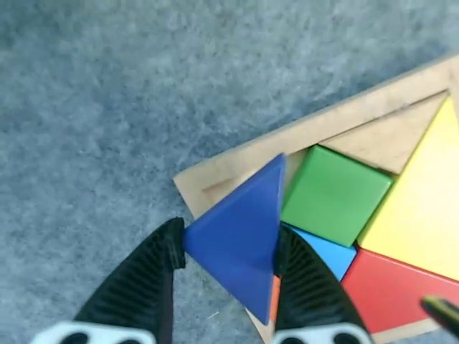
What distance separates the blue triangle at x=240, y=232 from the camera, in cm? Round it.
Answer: 11 centimetres.
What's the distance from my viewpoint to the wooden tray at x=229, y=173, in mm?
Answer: 136 millimetres.
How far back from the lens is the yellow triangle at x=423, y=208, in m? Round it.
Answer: 0.13 metres.
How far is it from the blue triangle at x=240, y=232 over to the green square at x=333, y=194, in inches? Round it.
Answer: 2 inches.
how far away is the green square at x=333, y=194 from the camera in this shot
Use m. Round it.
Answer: 0.13 metres.
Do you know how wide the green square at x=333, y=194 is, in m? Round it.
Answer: 0.04 metres.
